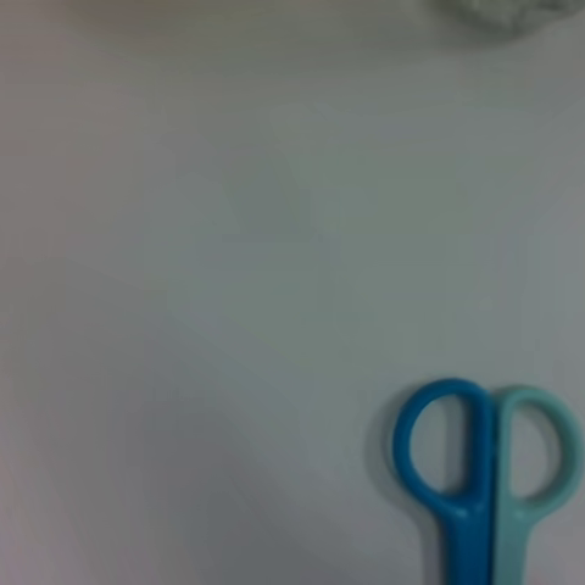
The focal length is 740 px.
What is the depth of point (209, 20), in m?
0.209
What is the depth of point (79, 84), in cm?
20.2
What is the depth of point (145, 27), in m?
0.206
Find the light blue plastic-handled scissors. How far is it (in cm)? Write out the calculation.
Location: (488, 523)
Edges: (404, 482), (579, 482)
Size in pixels = 579 − 404 = 175 px
Real size ≈ 4.9 cm
Distance = focal length × real size / size in pixels = 740 × 4.9 / 175 = 20.7 cm
